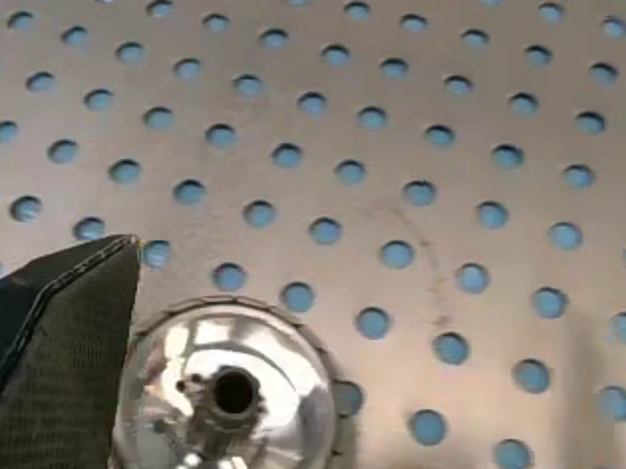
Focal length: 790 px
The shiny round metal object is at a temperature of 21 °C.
- how far away is point x=221, y=446 from the camera in this shot
- 0.123m
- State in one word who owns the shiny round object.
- Unknown
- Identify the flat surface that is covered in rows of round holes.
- It is a perforated panel that looks like metal.
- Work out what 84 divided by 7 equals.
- 84 divided by 7 equals 12.
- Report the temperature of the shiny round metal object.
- It is 21 °C.
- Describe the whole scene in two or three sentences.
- A metallic-looking panel with rows of round holes fills most of the view, and blue shows through the holes. At the lower left sits a shiny round metal object with a dark opening in its center. A dark, textured wedge-shaped piece juts in from the left edge.
